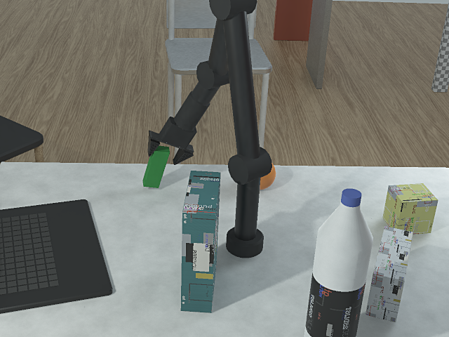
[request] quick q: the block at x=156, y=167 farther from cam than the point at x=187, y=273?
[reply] yes
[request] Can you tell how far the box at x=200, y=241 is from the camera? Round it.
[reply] I'd say 1.2 metres.
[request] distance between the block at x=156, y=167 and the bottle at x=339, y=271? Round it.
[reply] Around 0.6 metres, point to point.
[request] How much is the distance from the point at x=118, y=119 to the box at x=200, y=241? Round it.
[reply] About 2.4 metres.
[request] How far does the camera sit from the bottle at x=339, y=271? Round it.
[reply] That's 1.1 metres.
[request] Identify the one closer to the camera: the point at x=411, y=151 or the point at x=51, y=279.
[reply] Closer: the point at x=51, y=279
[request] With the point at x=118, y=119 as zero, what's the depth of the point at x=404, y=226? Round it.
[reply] Roughly -2.0 metres.
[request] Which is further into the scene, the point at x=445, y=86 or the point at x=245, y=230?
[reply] I think the point at x=445, y=86.
